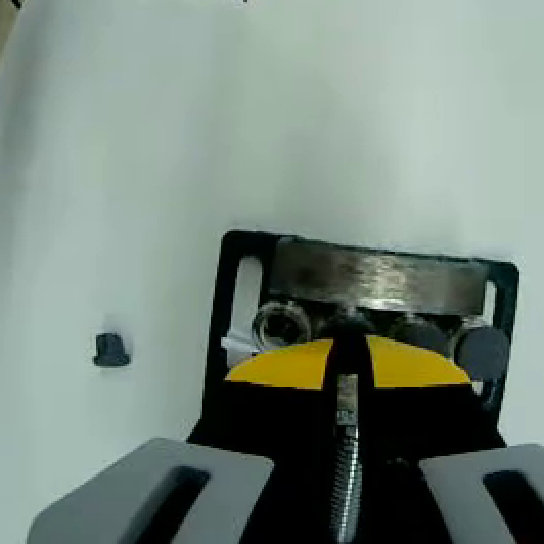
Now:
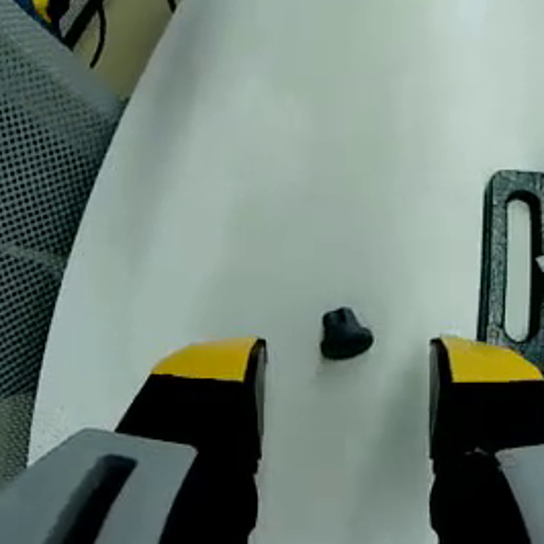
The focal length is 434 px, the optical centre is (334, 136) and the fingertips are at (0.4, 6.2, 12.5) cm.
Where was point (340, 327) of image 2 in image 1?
[105, 350]
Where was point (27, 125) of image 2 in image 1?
out of view
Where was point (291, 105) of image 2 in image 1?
[100, 137]
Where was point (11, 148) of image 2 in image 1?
out of view
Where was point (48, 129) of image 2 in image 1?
out of view
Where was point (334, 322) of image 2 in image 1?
[101, 344]
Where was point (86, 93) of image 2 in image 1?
out of view
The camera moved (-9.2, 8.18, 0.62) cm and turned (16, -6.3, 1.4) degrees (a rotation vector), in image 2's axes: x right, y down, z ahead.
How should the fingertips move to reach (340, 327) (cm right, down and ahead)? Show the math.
In image 1: (105, 350)
Lens distortion: too large to triangulate
Estimated depth: about 13.7 cm
Right of the camera: about 0.2 cm
Down from the camera: about 6.5 cm
Offset = (right, down, depth) - fingertips = (0.2, 6.5, 13.7) - (0.4, 6.2, 12.5) = (-0.2, 0.3, 1.2) cm
Is that point where the fingertips would close? maybe
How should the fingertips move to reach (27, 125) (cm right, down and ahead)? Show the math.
In image 1: out of view, so can't triangulate
Estimated depth: about 18.7 cm
Right of the camera: about -16.2 cm
Down from the camera: about -0.6 cm
Offset = (right, down, depth) - fingertips = (-16.2, -0.6, 18.7) - (0.4, 6.2, 12.5) = (-16.6, -6.8, 6.2) cm
Is that point where the fingertips would close? no
